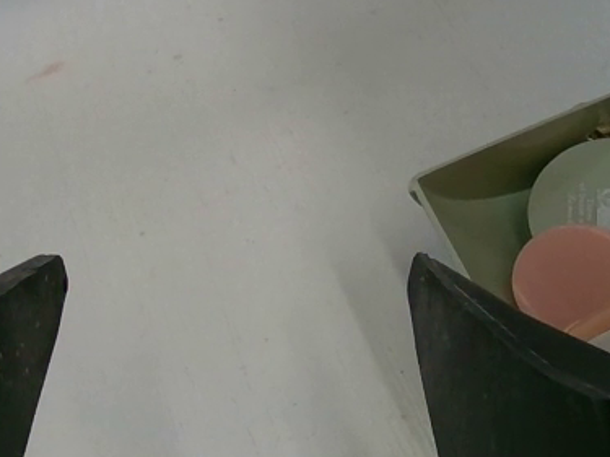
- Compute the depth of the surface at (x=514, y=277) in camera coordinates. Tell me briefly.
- Roughly 0.321m from the viewpoint.
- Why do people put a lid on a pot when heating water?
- A lid keeps the heat in, so the water boils faster.
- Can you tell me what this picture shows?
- A pale, slightly marked surface seen between two dark gripper fingers, with a greenish-grey open container holding round pink and grey-green items at the right edge.
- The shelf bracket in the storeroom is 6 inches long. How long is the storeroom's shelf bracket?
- 6 inches
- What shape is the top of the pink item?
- Round
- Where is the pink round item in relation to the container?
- The pink round item is in the greenish-grey container.
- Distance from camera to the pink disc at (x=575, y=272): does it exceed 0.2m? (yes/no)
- yes
